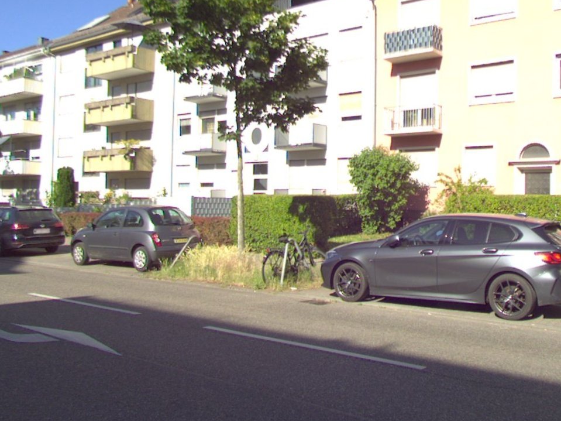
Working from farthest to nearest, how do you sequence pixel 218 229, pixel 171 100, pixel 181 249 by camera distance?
pixel 171 100, pixel 218 229, pixel 181 249

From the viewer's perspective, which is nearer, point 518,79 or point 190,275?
point 190,275

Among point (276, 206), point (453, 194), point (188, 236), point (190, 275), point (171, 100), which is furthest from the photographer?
point (171, 100)

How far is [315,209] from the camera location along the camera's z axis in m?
16.1

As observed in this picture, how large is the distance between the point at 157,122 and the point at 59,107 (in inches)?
421

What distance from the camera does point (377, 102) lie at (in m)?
23.7

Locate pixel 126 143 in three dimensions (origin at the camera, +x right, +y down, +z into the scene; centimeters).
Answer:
(-836, -359, 3305)

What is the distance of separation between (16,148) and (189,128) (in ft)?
62.4

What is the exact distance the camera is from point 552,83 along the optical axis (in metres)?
18.9

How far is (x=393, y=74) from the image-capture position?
2326 centimetres

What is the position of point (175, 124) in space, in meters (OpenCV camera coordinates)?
(-5.69, -4.65, 32.96)

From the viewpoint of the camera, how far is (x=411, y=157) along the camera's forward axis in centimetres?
2286

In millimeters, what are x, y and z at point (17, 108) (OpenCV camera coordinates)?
(-18834, -7272, 44525)

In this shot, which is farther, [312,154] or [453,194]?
[312,154]

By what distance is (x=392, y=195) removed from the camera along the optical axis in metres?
20.8

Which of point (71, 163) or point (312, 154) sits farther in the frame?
point (71, 163)

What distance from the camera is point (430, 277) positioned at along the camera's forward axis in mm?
8533

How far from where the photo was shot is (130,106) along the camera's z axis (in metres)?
35.6

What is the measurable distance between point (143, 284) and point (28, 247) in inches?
298

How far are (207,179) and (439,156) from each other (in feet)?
44.5

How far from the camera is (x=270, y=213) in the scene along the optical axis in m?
17.2

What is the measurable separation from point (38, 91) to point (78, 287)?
112 ft

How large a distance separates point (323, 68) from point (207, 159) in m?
18.6
